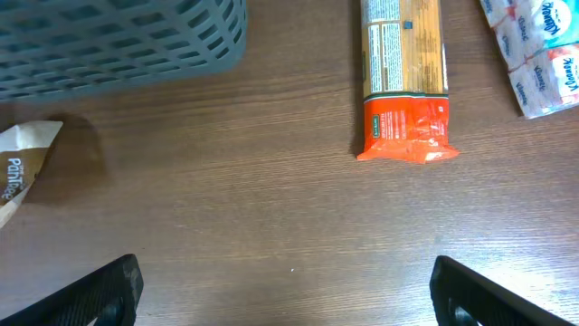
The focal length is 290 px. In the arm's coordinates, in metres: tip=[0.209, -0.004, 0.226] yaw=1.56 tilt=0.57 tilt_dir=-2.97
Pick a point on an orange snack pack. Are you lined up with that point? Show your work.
Orange snack pack: at (403, 46)
Where the gripper would land: (312, 222)
Offset right in the picture ≈ 0.097 m
Offset up in the picture ≈ 0.185 m
Picture right, in the arm's axes = (cos(yaw), sin(yaw)) = (cos(1.56), sin(1.56)) = (0.011, 1.000)
Picture up, in the arm's axes = (-sin(yaw), cos(yaw)) = (-1.000, 0.011)
Move = offset right × picture right + offset up × picture up = 0.097 × (0.011, 1.000) + 0.185 × (-1.000, 0.011) = (-0.184, 0.099) m
New position = tip + move = (0.209, -0.004) + (-0.184, 0.099) = (0.025, 0.095) m
Distance to move = √((-0.184)² + 0.099²) = 0.209 m
Lined up (within 0.02 m)? 0.209 ≥ 0.02, so no
